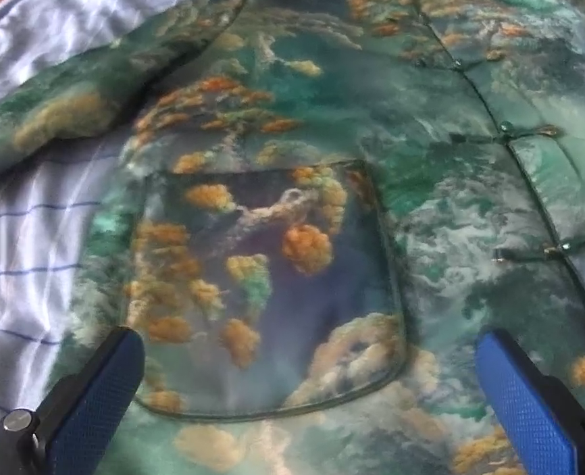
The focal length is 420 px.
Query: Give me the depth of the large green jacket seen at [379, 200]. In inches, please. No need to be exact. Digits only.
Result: 9
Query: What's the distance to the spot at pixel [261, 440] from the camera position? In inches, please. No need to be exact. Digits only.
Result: 6
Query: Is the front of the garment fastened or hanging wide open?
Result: The front looks closed, with its two edges meeting along the fastenings.
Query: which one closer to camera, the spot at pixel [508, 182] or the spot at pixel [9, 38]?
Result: spot at pixel [508, 182]
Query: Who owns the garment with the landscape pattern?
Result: Can't tell from the photo.
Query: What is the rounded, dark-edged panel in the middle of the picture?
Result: A patch pocket
